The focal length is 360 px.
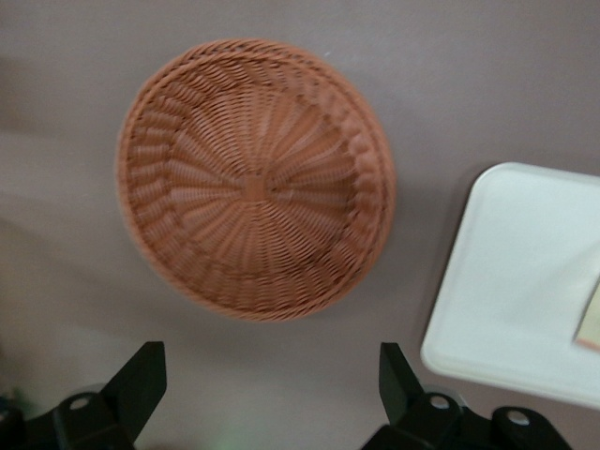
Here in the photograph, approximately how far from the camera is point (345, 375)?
0.488m

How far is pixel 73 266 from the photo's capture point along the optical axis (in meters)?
0.497

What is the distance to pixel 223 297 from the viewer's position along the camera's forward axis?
42.6 cm

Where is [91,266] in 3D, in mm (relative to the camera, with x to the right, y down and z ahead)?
(-288, 50, 493)

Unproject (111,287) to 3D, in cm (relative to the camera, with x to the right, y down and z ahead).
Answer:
(-26.4, 7.9, 49.9)

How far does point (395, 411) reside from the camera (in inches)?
4.84

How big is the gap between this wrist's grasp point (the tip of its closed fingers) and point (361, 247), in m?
0.233

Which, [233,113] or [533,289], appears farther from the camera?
[533,289]

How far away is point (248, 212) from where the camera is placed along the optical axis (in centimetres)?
42.0

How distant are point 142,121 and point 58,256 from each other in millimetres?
259

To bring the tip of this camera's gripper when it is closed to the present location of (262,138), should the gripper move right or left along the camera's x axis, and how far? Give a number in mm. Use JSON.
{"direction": "left", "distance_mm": 30}

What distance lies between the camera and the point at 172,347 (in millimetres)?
514

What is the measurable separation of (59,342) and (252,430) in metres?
0.318

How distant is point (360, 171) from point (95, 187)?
13.04 inches

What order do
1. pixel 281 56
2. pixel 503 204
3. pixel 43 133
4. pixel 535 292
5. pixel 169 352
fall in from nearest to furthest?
pixel 281 56, pixel 503 204, pixel 535 292, pixel 43 133, pixel 169 352

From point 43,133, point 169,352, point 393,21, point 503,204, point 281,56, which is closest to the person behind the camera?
point 281,56

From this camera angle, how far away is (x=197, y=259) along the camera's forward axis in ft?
1.445

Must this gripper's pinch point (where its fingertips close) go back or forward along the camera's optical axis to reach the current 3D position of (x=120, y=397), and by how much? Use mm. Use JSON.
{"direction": "back", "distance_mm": 51}

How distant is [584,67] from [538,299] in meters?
0.246

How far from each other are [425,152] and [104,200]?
15.40 inches

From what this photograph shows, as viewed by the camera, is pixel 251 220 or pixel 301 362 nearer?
pixel 251 220

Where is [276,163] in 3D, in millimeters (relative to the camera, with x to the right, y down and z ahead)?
(-29, -72, 397)

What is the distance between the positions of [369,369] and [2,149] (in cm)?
54.9

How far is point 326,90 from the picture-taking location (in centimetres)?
33.6

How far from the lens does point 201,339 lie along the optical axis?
1.652ft

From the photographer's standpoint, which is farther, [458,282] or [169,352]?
[169,352]

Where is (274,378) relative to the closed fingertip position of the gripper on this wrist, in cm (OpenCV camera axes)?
(-2.7, 15.5, 34.3)
